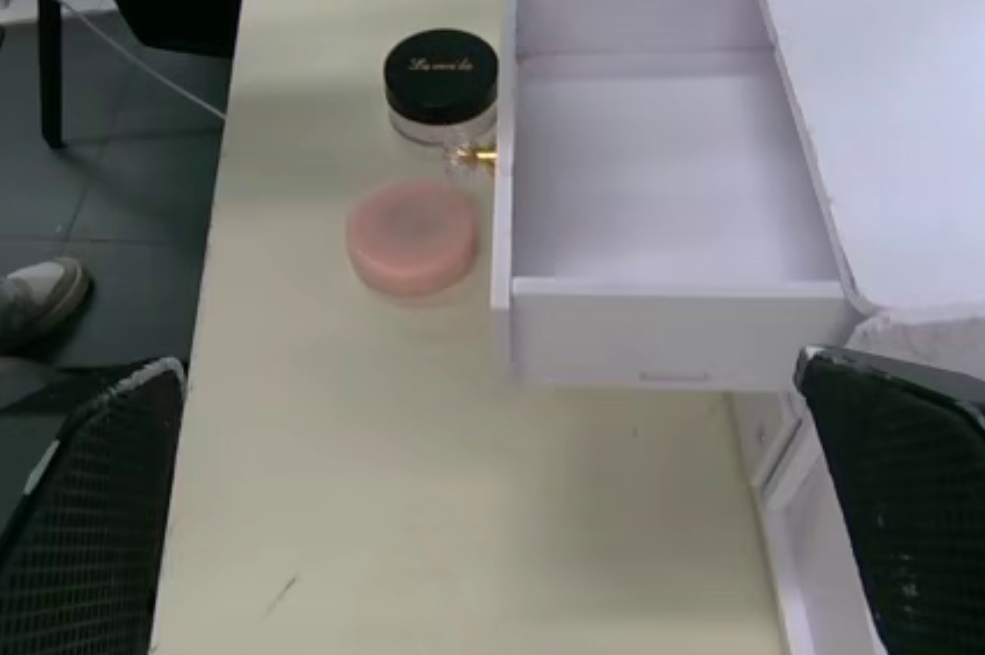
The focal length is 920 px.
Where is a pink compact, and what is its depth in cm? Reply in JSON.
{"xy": [414, 231], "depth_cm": 36.8}
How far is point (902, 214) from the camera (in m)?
0.22
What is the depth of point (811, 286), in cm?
22.0
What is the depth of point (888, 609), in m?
0.09
